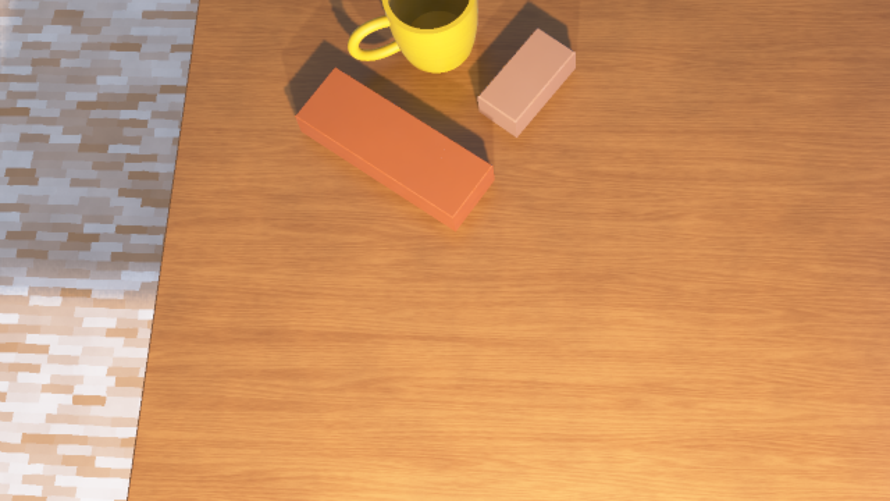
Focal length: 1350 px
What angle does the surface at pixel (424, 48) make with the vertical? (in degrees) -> 2 deg.
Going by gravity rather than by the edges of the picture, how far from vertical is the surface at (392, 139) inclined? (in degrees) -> 90 deg.
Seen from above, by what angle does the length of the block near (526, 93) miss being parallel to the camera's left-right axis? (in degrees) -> 51 deg.
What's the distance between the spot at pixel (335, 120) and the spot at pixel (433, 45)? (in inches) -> 4 inches.
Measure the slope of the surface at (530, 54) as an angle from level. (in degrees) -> 0 deg.
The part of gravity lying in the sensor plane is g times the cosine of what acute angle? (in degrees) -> 69 deg.
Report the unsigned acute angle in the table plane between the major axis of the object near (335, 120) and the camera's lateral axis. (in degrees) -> 36 deg.
